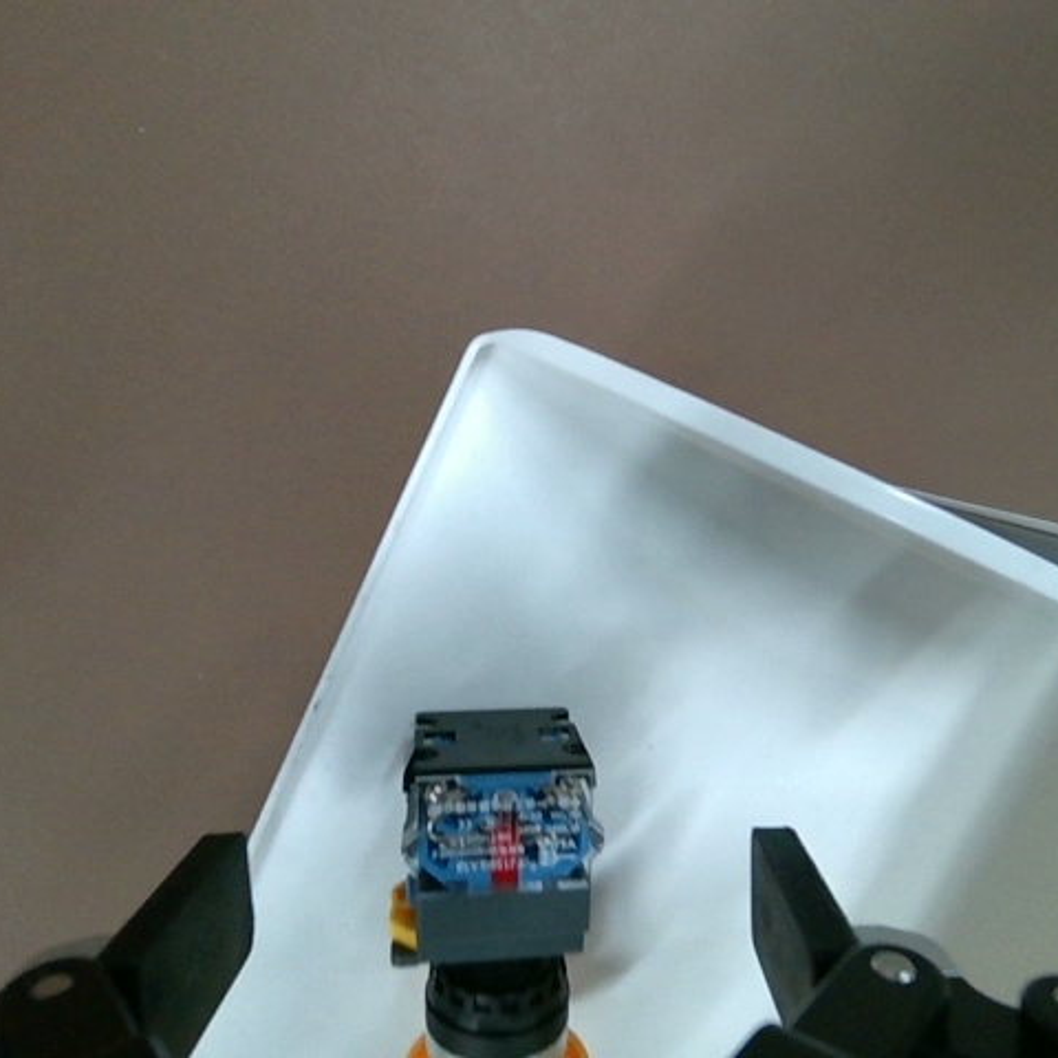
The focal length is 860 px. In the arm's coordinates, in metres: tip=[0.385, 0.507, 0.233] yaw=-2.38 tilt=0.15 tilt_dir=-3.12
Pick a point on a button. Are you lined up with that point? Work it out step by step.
Button: at (501, 834)
Where the gripper would land: (499, 842)
Offset right in the image ≈ 0.000 m
Offset up in the image ≈ 0.008 m
Image right, in the arm's axes = (cos(yaw), sin(yaw)) = (cos(-2.38), sin(-2.38)) = (-0.724, -0.690)
Image up, in the arm's axes = (-sin(yaw), cos(yaw)) = (0.690, -0.724)
Move = offset right × image right + offset up × image up = 0.000 × (-0.724, -0.690) + 0.008 × (0.690, -0.724) = (0.006, -0.006) m
New position = tip + move = (0.385, 0.507) + (0.006, -0.006) = (0.391, 0.501) m
Distance to move = √(0.006² + (-0.006)²) = 0.008 m
Lined up (within 0.02 m)? 0.008 < 0.02, so yes
